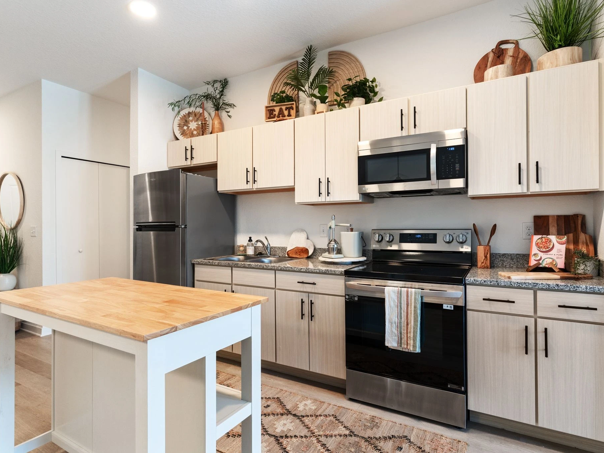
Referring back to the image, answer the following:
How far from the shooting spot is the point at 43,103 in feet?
12.6

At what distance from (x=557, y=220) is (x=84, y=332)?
8.96 feet

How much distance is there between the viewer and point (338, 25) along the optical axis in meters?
2.80

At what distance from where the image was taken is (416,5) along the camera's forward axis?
8.30 ft

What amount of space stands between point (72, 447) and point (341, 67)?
3.27 metres

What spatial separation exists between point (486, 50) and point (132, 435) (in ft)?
10.5

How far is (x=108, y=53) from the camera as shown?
3.26 meters

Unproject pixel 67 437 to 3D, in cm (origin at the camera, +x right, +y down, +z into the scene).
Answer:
(-121, 109, 180)

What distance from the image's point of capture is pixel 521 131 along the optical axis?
2.10 m

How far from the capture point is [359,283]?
7.55 feet

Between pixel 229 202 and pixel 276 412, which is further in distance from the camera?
pixel 229 202

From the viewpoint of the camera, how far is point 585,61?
6.58ft

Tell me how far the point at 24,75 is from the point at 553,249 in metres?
5.18

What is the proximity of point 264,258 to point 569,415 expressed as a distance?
97.0 inches

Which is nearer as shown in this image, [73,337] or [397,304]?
[73,337]

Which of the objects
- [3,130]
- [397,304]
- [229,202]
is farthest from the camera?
[3,130]

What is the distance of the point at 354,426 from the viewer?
6.77 ft

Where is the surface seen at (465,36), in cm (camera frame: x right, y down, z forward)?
(124, -144, 258)

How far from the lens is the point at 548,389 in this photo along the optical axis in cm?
183

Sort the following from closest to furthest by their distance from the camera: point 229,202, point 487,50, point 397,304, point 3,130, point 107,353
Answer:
1. point 107,353
2. point 397,304
3. point 487,50
4. point 229,202
5. point 3,130

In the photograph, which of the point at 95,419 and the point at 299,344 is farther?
the point at 299,344

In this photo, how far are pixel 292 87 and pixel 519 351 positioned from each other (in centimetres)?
280

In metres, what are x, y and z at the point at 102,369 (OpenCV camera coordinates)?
(-0.92, 0.66, 1.61)
